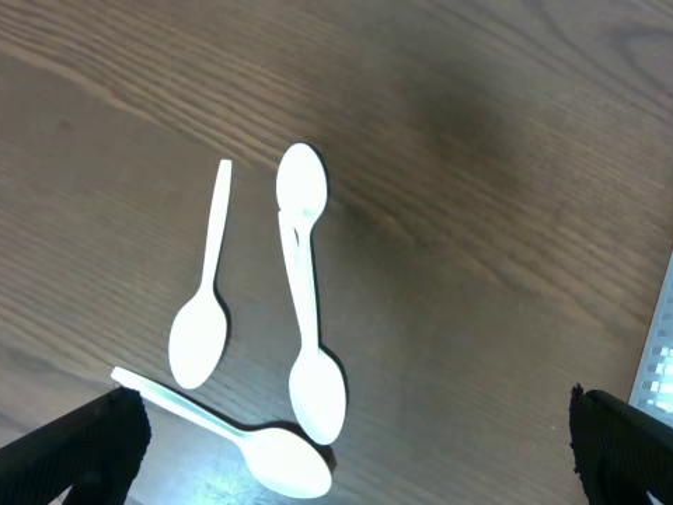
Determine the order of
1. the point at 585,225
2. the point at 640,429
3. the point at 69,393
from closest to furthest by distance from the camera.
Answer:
the point at 640,429
the point at 69,393
the point at 585,225

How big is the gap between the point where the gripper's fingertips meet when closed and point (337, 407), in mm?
236

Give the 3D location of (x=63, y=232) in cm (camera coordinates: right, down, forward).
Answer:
(-20.2, -1.5, 34.2)

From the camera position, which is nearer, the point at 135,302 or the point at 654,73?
the point at 135,302

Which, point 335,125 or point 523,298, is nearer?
point 523,298

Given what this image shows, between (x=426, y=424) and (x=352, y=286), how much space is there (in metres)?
0.11

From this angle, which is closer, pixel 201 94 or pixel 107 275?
pixel 107 275

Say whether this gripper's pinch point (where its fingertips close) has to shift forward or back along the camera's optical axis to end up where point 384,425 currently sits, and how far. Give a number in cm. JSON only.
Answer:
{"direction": "forward", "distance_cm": 22.7}

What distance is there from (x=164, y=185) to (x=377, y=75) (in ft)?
0.63

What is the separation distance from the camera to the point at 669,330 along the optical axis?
12.68 inches

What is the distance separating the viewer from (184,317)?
0.33 metres

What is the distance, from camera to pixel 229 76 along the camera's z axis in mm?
371

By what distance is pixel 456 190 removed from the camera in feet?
1.18

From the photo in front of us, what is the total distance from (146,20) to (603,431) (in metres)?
0.43

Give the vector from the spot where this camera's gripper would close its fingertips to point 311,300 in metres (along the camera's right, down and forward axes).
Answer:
(-0.021, 0.002, 0.241)

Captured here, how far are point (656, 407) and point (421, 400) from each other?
165 millimetres

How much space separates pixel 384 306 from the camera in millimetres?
339

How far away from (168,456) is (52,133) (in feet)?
0.84

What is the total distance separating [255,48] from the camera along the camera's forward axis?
1.236 ft

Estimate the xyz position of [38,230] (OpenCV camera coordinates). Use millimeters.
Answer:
(-220, -16, 342)

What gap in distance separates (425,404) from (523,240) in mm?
147

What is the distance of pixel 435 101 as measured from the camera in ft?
1.22

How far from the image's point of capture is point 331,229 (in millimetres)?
349

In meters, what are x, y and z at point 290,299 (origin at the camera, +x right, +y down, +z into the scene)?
(-0.033, 0.035, 0.337)

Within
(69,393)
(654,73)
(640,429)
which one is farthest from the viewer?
(654,73)

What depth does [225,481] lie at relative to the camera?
31.3 centimetres

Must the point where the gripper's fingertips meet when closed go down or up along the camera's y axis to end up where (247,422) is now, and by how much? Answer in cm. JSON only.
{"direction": "down", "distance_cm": 8.5}
